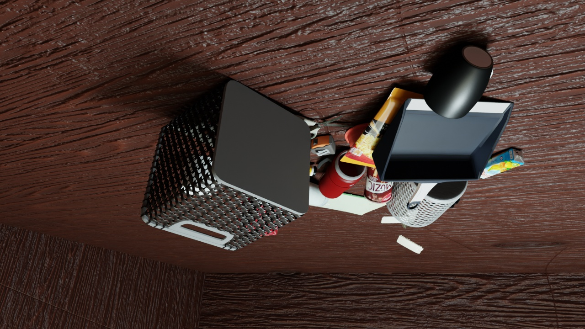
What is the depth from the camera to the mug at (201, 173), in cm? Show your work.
Edges: (199, 155), (199, 195)
Real size parallel to the image plane ≈ 11.4 cm
Size in the image = 195 − 155 = 40 px
Focal length ≈ 420 px
Depth = focal length × real size ÷ size in the image = 420 × 11.4 ÷ 40 = 119.7 cm
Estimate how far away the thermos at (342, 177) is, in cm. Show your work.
Edges: (356, 164), (326, 197)
Real size parallel to the image plane ≈ 11.8 cm
Size in the image = √((356 − 326)² + (197 − 164)²) = 45 px
Depth = focal length × real size ÷ size in the image = 420 × 11.8 ÷ 45 = 110.1 cm
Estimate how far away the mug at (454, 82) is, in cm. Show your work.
Edges: (483, 49), (436, 113)
Real size parallel to the image plane ≈ 13.0 cm
Size in the image = √((483 − 436)² + (113 − 49)²) = 79 px
Depth = focal length × real size ÷ size in the image = 420 × 13.0 ÷ 79 = 69.1 cm
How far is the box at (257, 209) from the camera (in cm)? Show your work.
Edges: (254, 198), (276, 235)
Real size parallel to the image plane ≈ 13.6 cm
Size in the image = √((276 − 254)² + (235 − 198)²) = 43 px
Depth = focal length × real size ÷ size in the image = 420 × 13.6 ÷ 43 = 132.8 cm
